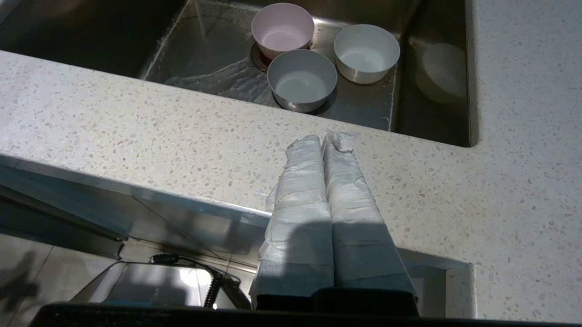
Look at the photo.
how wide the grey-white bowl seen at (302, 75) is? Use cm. 11.9
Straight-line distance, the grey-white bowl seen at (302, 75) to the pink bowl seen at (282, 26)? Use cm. 13.3
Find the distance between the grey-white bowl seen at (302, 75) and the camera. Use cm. 54.4
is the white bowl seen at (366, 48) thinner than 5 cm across No.
